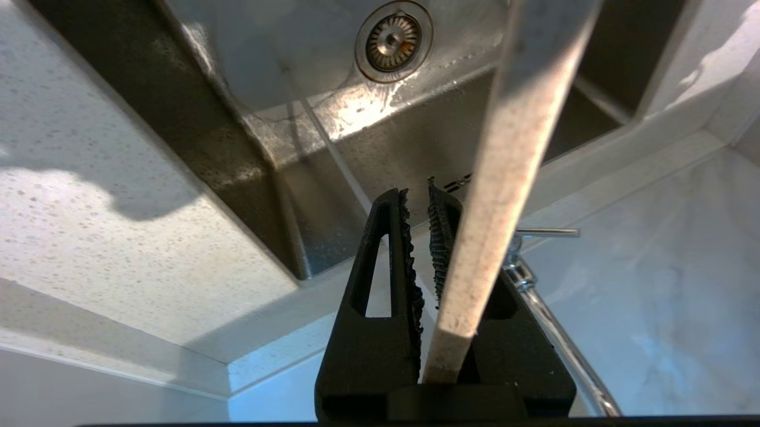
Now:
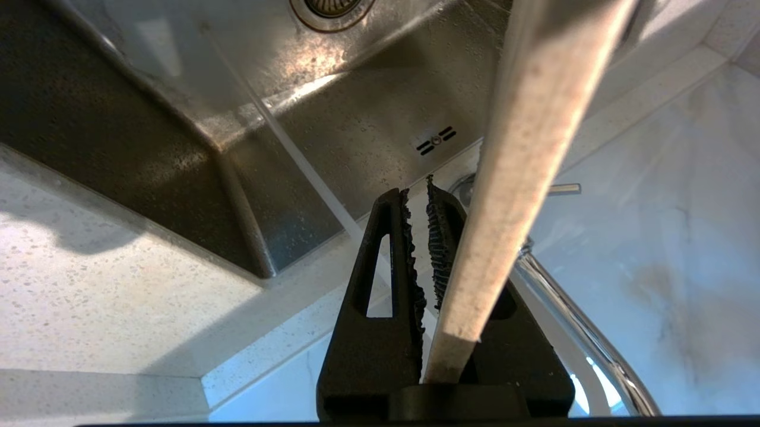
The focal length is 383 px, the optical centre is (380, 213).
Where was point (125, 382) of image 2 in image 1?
[172, 350]
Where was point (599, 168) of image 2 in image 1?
[604, 224]
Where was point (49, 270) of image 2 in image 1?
[158, 236]
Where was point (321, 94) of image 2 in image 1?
[367, 132]
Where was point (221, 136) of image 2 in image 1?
[279, 156]
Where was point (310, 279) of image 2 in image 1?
[338, 287]
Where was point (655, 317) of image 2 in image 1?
[644, 363]
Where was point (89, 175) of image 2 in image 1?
[200, 169]
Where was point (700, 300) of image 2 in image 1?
[687, 353]
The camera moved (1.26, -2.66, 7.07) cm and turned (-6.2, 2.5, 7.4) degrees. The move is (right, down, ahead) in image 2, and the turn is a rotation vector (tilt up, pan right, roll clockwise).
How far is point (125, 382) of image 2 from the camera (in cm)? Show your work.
Match in image 1: (172, 350)
Lens distortion: small
Without the rotation = (172, 350) rotated by (6.2, -2.5, -7.4) degrees = (175, 334)
Disparity in x = 175 - 125 = 50 px
Pixels from centre = 175 - 380 = -205 px
Depth = (focal length * move right - pixels from centre * move ahead) / disparity = (383 * 1.26 - (-205) * 7.07) / 50 = (482.58 - (-1449.35)) / 50 = 1931.93 / 50 = 38.6 cm
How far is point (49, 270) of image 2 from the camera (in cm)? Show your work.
Match in image 1: (158, 236)
Lens distortion: small
Without the rotation = (158, 236) rotated by (6.2, -2.5, -7.4) degrees = (139, 225)
Disparity in x = 139 - 49 = 90 px
Pixels from centre = 139 - 380 = -241 px
Depth = (focal length * move right - pixels from centre * move ahead) / disparity = (383 * 1.26 - (-241) * 7.07) / 90 = (482.58 - (-1703.87)) / 90 = 2186.45 / 90 = 24.3 cm
